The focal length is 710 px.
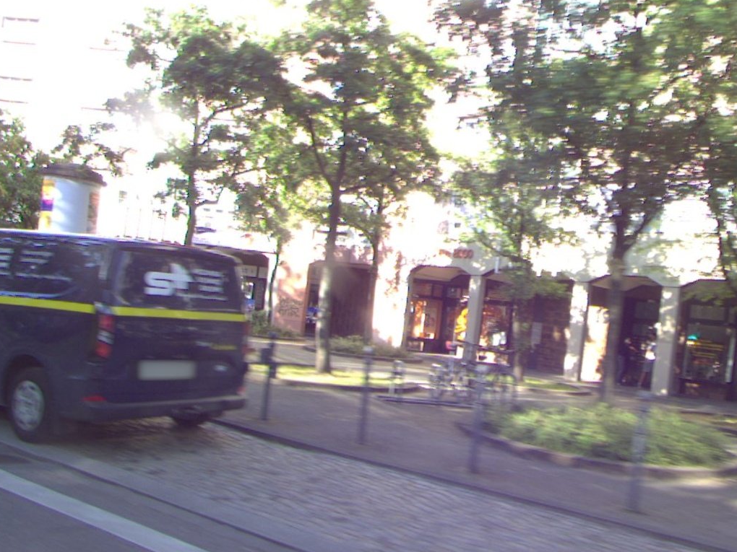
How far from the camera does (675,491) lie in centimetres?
704

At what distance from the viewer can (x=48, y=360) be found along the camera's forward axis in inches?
266

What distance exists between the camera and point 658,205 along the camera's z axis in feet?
31.4

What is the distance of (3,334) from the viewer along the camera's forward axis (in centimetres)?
725

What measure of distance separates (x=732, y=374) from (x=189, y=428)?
1867cm

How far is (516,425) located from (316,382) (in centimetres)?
513

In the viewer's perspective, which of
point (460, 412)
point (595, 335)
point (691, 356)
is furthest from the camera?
point (595, 335)

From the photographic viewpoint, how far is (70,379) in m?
6.62

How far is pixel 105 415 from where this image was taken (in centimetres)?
652

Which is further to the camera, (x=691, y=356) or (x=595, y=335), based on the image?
(x=595, y=335)

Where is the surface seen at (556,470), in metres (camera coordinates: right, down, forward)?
(2.09, 2.08, 7.61)

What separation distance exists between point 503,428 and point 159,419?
4.35 meters

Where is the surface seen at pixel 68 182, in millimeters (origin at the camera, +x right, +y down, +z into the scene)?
(-7847, -2325, 20499)

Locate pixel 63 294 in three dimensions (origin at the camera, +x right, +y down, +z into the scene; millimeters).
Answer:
(-2728, 182, 6934)

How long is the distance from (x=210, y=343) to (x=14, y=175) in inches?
981

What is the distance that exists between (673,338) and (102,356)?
1721 centimetres

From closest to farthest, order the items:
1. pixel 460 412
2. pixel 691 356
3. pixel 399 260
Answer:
pixel 460 412
pixel 691 356
pixel 399 260

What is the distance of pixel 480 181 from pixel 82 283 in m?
5.93

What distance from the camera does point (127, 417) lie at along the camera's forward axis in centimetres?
668

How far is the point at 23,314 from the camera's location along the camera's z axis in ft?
23.3

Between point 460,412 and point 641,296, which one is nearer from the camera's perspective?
point 460,412

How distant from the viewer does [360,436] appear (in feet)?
27.3

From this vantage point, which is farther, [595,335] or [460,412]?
[595,335]
